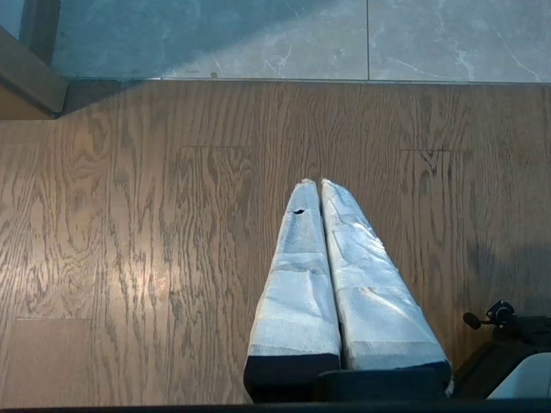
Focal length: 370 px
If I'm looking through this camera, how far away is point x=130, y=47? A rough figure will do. Maybe 29in.
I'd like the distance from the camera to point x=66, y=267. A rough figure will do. I'd say 26in.
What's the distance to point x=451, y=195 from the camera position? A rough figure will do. The depth is 26in.
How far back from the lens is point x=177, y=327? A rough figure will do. Depth: 24in.
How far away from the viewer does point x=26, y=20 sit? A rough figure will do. Depth: 26in.
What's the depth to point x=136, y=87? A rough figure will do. Its depth is about 28in.
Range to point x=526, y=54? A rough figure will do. The depth is 27in.
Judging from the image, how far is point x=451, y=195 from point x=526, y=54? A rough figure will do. Roughly 12in.
